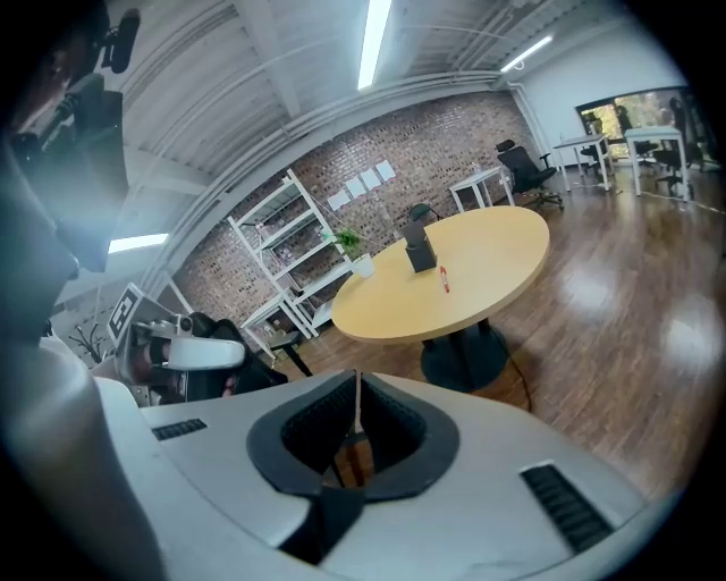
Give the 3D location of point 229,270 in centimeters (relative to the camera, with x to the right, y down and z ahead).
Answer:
(-220.9, -30.3, 247.7)

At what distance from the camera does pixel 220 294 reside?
8.436ft

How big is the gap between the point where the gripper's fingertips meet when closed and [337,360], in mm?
1681

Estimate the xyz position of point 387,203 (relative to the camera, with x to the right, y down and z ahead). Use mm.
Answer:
(413, -1296, 2433)

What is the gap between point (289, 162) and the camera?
2.099 metres

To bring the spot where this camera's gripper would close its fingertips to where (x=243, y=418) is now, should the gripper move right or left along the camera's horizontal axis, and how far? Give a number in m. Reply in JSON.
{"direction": "left", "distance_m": 0.037}

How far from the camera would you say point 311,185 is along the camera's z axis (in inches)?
89.02

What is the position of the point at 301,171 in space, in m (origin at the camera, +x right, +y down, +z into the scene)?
(-0.877, -1.734, 2.179)

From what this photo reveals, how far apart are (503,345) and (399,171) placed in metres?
2.610

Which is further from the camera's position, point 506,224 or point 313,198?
point 313,198

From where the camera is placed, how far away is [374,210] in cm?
246.9

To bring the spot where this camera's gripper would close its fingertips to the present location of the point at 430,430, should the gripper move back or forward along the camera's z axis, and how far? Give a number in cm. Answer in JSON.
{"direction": "back", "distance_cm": 5.9}

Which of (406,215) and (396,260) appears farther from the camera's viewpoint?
(406,215)

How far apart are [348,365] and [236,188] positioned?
296.7 cm

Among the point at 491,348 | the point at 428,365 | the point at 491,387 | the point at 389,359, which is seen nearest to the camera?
the point at 491,387

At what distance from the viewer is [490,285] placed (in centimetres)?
32.8

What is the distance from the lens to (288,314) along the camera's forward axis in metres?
2.253

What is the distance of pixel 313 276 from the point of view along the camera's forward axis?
2679 mm

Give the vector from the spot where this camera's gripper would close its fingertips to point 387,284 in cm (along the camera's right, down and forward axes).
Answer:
(11.3, -7.0, 55.3)

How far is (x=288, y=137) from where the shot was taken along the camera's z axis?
1.733 m

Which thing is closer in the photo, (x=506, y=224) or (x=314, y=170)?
(x=506, y=224)

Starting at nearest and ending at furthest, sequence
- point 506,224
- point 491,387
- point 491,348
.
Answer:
point 506,224
point 491,387
point 491,348

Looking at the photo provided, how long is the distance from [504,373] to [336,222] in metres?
2.553

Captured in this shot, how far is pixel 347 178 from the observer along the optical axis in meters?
2.279

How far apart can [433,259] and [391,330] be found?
0.296m

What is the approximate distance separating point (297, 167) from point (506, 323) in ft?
9.976

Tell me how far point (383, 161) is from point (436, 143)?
1.012 meters
